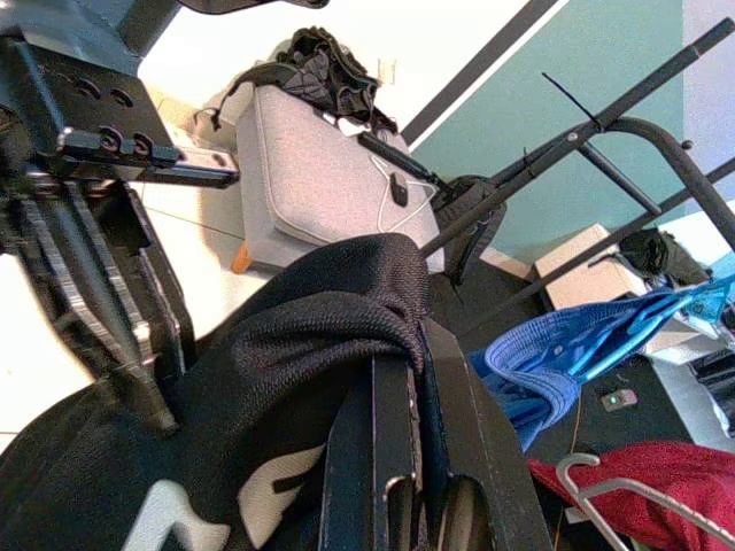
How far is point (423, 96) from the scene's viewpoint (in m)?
1.262

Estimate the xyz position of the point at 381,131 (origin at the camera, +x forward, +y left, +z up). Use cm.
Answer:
(122.5, -2.6, 36.2)

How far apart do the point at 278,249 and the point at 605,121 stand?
2.148ft

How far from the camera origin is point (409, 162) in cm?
119.6

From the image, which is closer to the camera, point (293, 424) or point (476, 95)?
point (293, 424)

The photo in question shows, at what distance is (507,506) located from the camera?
0.205 feet

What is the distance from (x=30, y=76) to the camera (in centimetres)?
12.2

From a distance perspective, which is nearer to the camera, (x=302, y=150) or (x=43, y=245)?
(x=43, y=245)

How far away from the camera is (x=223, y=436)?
3.95 inches

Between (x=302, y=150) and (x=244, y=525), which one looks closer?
(x=244, y=525)

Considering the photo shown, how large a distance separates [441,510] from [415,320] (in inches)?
1.57

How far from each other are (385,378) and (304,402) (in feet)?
0.072

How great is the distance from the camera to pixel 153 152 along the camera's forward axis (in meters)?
0.145

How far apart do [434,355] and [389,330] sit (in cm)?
1.2

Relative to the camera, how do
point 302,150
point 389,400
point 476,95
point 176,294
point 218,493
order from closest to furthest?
point 389,400
point 218,493
point 176,294
point 302,150
point 476,95

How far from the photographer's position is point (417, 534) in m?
0.066

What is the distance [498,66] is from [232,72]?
690 mm

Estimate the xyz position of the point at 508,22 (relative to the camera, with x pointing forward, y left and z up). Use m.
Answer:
(1.126, -0.333, 0.601)

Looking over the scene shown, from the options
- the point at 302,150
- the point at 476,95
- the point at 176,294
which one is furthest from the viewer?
the point at 476,95

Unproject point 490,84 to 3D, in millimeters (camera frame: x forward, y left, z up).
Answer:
(1268, -328, 505)

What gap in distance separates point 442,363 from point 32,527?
142 mm

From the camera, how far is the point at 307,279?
0.403 ft

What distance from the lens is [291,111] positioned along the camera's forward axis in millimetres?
1016
